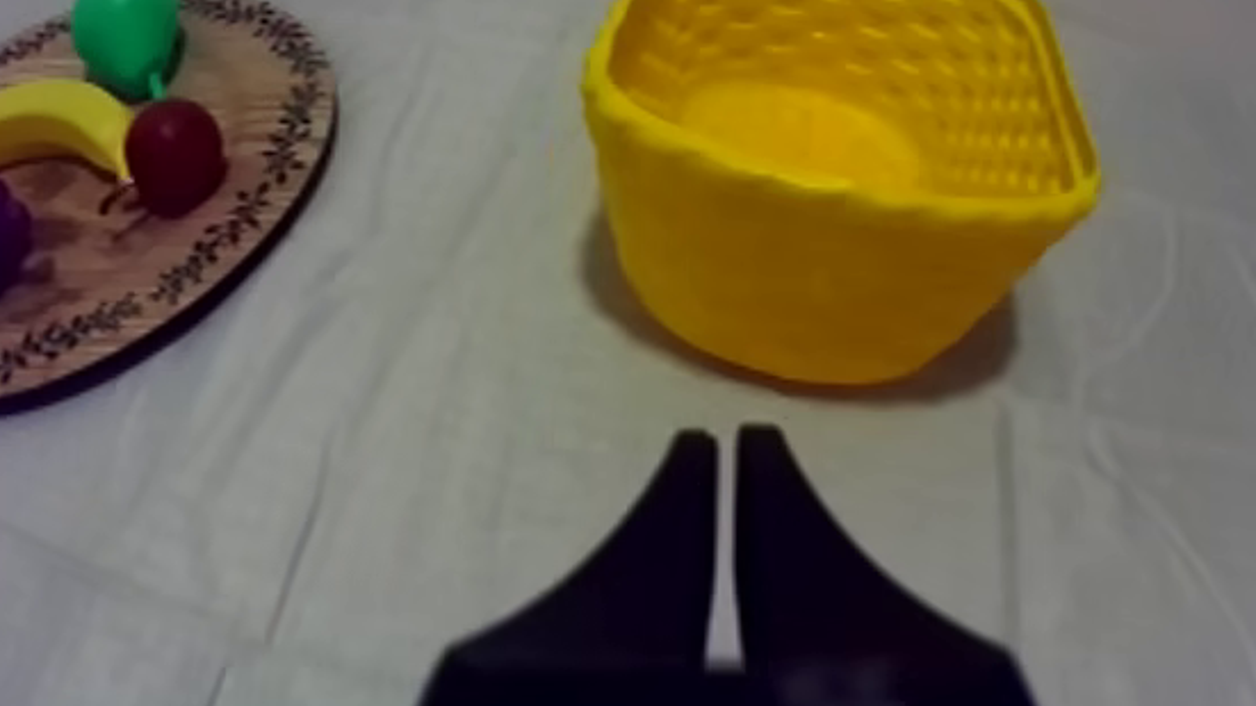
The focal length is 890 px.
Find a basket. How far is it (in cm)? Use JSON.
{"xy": [826, 208], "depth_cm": 25.3}
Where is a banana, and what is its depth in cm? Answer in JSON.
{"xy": [44, 119], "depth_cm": 31.7}
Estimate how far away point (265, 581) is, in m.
0.24
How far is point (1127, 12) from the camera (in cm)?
60.3
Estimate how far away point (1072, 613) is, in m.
0.29
